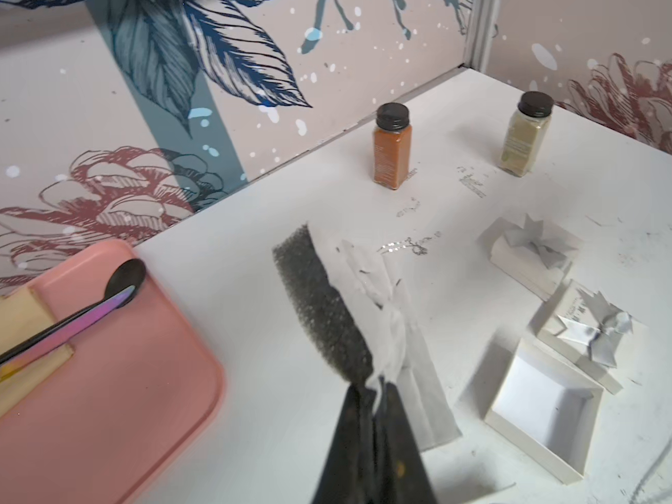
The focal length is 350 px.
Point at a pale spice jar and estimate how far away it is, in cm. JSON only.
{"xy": [524, 136], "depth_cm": 47.0}
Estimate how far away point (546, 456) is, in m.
0.27
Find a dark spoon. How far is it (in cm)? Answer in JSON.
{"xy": [40, 337], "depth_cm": 34.2}
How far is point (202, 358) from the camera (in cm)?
33.5
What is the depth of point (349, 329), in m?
0.09
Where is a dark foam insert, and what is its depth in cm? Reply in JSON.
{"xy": [322, 306], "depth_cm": 9.0}
